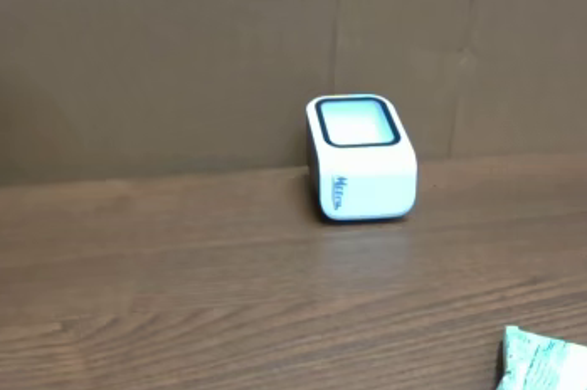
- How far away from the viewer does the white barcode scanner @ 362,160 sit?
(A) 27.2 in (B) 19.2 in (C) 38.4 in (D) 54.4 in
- (B)
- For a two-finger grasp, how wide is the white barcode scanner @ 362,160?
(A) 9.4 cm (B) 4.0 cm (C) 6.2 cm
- (A)
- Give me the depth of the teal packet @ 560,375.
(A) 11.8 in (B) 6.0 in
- (A)
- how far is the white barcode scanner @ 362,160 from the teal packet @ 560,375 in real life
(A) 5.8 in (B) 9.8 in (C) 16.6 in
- (B)
